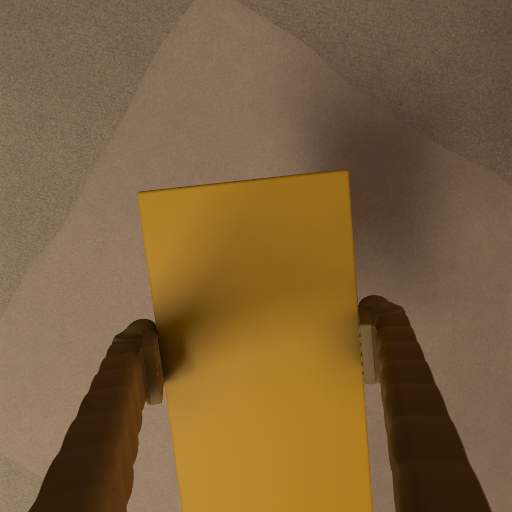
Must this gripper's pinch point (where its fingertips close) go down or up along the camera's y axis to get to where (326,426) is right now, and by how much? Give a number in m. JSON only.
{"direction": "down", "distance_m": 0.050}

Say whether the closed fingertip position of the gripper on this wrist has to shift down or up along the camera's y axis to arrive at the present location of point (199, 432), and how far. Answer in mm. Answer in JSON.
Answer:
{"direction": "down", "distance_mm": 55}

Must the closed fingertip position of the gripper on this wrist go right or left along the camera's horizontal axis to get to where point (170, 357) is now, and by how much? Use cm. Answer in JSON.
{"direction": "left", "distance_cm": 5.3}

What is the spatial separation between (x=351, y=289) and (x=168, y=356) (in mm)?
113

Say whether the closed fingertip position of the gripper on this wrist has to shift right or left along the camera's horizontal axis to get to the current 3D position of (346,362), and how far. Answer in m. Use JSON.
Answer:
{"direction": "right", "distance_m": 0.051}

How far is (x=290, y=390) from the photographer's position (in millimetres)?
218

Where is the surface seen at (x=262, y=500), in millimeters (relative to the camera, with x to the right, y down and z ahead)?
(4, 151, 227)

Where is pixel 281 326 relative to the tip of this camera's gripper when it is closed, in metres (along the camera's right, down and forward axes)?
(0.012, -0.011, -0.015)

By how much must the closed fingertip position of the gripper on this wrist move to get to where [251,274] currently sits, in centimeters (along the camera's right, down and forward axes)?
(-0.5, -4.1, -1.9)

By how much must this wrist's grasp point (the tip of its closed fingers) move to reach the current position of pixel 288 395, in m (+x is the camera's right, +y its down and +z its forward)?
(0.017, 0.031, -0.010)

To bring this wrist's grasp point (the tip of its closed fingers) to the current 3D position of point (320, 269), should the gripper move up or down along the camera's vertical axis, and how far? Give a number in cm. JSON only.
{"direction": "up", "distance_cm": 4.4}

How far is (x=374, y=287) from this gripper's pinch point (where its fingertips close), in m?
0.326

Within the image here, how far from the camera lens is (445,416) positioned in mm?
107

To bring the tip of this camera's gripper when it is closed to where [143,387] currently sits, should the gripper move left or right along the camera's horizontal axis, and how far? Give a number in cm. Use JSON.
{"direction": "left", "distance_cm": 5.9}

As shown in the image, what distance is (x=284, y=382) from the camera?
21.7 centimetres

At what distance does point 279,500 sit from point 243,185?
0.630ft

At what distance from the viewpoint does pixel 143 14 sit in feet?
1.546

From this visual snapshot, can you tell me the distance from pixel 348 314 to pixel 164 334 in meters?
0.107

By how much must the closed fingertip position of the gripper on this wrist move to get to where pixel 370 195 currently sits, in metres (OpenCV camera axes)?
(0.152, -0.133, 0.267)

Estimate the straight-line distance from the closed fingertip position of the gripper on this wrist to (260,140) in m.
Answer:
0.331
